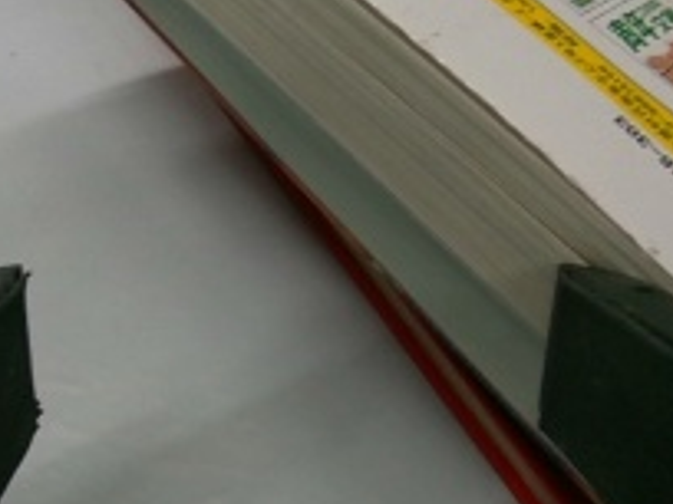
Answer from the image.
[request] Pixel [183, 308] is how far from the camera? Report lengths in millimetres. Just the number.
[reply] 148
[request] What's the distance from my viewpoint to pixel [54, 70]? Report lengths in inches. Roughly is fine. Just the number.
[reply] 7
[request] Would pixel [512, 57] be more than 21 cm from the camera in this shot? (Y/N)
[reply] N.
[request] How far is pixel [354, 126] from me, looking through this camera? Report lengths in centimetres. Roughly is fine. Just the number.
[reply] 12
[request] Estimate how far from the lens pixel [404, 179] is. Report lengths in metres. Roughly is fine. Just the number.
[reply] 0.11
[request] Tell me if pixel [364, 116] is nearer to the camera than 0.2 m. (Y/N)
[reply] Y.
